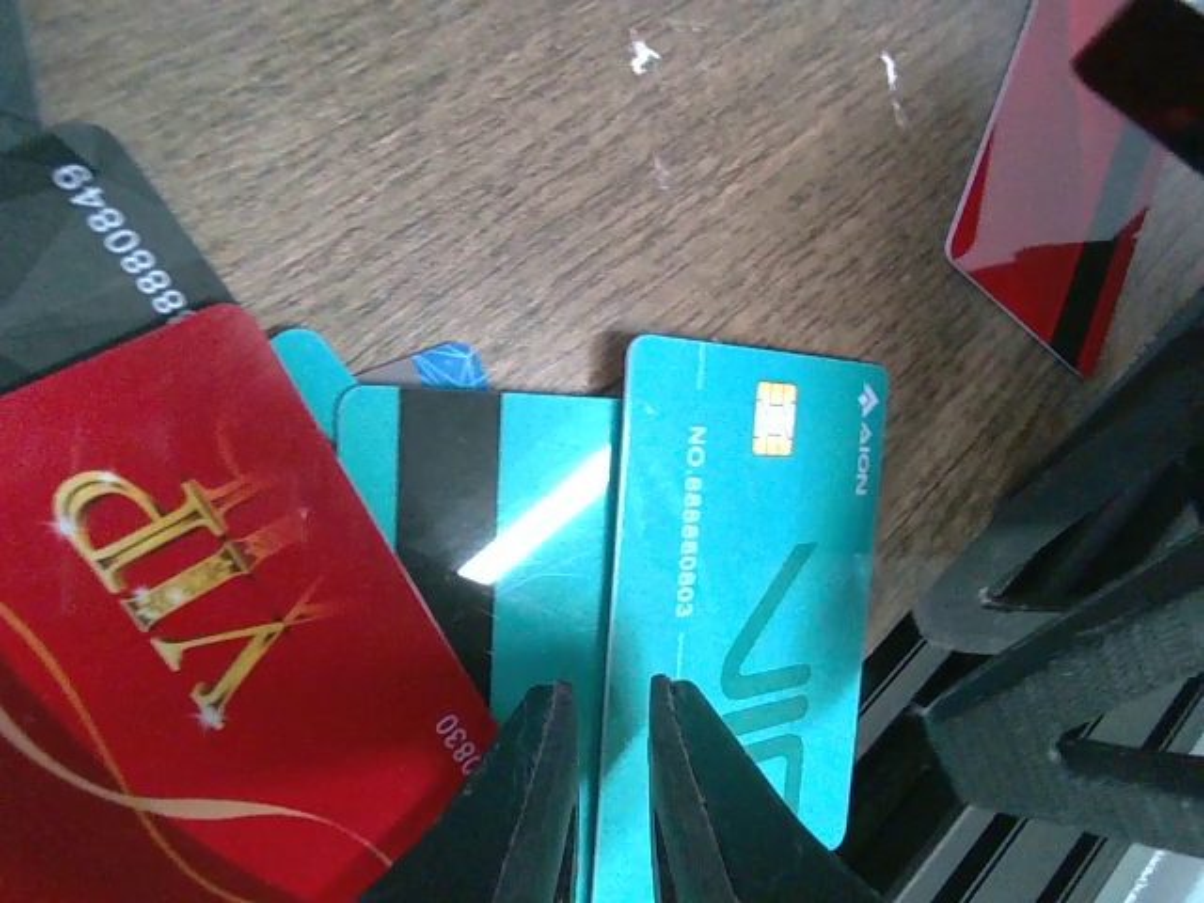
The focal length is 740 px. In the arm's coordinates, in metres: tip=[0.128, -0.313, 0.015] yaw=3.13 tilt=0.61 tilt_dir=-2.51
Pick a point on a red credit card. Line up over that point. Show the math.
Red credit card: pixel (245, 715)
Spot straight below the gripper: (595, 711)
Error right in the picture ~ -0.043 m
Error up in the picture ~ 0.009 m
Picture right, in the arm's axes = (cos(yaw), sin(yaw)) = (cos(3.13), sin(3.13)) = (-1.000, 0.012)
Picture up, in the arm's axes = (-sin(yaw), cos(yaw)) = (-0.012, -1.000)
Move = error right * picture right + error up * picture up = -0.043 * (-1.000, 0.012) + 0.009 * (-0.012, -1.000) = (0.043, -0.010) m
New position = tip + move = (0.128, -0.313) + (0.043, -0.010) = (0.171, -0.323) m
Distance to move = sqrt(0.043**2 + (-0.010)**2) = 0.044 m
Lined up before moving (within 0.02 m)? 0.044 >= 0.02, so no
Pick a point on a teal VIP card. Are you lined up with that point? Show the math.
Teal VIP card: pixel (749, 465)
Spot straight below the gripper: (595, 711)
Error right in the picture ~ 0.026 m
Error up in the picture ~ 0.032 m
Picture right, in the arm's axes = (cos(yaw), sin(yaw)) = (cos(3.13), sin(3.13)) = (-1.000, 0.012)
Picture up, in the arm's axes = (-sin(yaw), cos(yaw)) = (-0.012, -1.000)
Move = error right * picture right + error up * picture up = 0.026 * (-1.000, 0.012) + 0.032 * (-0.012, -1.000) = (-0.026, -0.032) m
New position = tip + move = (0.128, -0.313) + (-0.026, -0.032) = (0.102, -0.345) m
Distance to move = sqrt((-0.026)**2 + (-0.032)**2) = 0.041 m
Lined up (within 0.02 m)? 0.041 >= 0.02, so no
